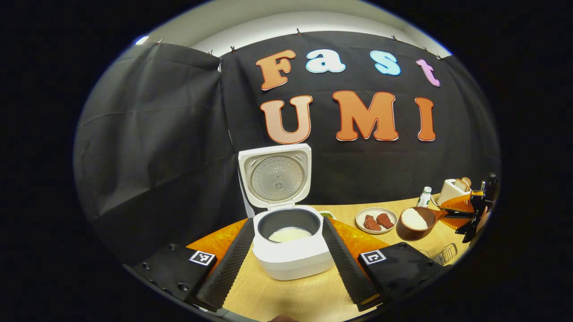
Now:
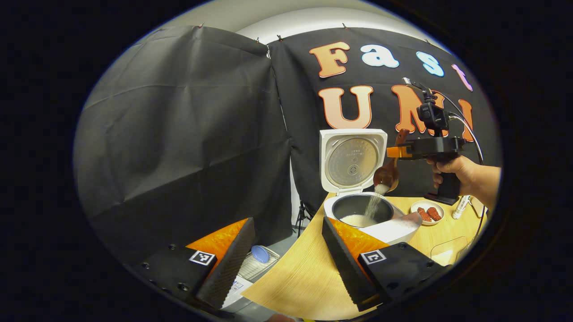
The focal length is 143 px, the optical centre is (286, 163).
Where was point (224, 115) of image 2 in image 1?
[167, 137]
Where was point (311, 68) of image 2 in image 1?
[255, 80]
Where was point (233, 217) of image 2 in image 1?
[188, 231]
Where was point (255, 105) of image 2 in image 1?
[197, 123]
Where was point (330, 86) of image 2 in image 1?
[271, 99]
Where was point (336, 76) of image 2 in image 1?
[278, 87]
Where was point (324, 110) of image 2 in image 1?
[265, 123]
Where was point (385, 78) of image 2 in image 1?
[328, 84]
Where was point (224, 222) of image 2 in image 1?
[178, 237]
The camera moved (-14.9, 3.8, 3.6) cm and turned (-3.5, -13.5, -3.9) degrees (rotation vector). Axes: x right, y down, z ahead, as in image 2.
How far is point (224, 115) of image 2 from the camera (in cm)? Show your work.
Same point in image 1: (167, 137)
Lens distortion: too large to triangulate
Depth by eye: about 57.5 cm
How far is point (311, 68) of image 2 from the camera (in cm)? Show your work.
Same point in image 1: (255, 80)
Lens distortion: too large to triangulate
Depth by eye: about 77.0 cm
